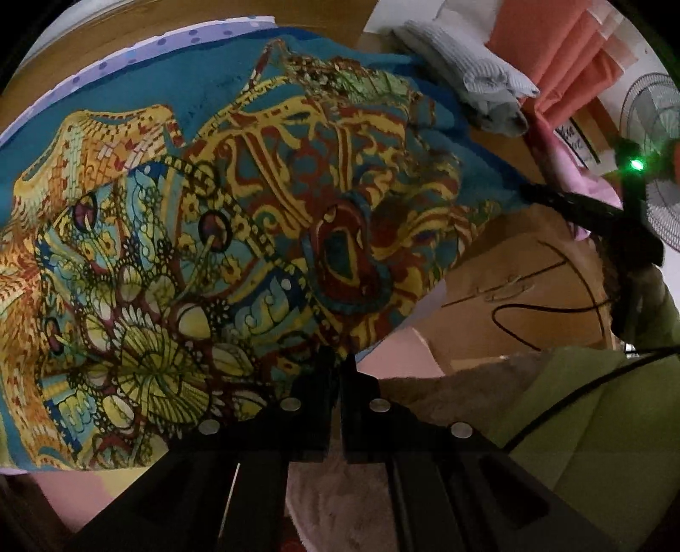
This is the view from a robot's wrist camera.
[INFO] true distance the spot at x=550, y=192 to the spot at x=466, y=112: 173 mm.
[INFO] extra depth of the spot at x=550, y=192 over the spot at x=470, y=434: 158 mm.
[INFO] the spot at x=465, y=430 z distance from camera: 64 mm.
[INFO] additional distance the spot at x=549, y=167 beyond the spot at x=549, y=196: 123 mm.
